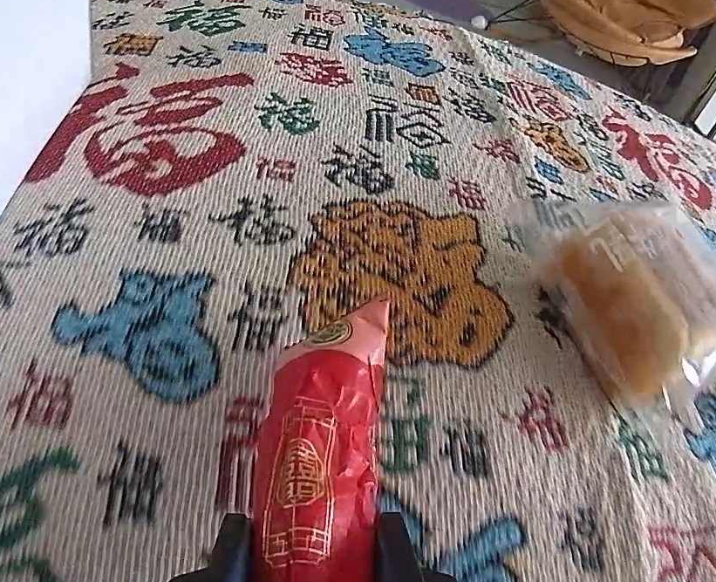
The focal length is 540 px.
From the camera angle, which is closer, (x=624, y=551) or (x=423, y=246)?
(x=624, y=551)

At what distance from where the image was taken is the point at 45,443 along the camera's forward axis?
0.14 meters

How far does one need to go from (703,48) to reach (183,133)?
8.458 feet

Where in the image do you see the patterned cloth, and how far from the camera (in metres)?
[478,491], 0.167 metres

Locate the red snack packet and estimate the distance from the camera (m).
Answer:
(317, 491), 0.104 m

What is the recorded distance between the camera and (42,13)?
0.596 feet

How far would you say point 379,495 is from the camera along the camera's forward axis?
158 mm

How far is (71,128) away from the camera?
0.24 meters

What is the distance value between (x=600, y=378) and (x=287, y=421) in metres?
0.15

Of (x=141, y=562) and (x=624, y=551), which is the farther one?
(x=624, y=551)

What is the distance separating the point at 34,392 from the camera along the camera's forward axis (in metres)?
0.15

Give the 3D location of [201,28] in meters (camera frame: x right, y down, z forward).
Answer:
(-0.105, -0.193, 0.342)

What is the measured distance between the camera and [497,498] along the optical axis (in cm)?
16.6

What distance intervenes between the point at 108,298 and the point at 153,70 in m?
0.18

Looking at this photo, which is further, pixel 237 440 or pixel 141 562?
pixel 237 440

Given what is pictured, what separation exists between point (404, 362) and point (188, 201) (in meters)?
0.11

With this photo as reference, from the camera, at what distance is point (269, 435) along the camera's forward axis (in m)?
0.12

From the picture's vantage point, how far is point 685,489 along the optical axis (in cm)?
19.2

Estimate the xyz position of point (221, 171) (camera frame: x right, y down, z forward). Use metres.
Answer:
(-0.060, -0.056, 0.236)
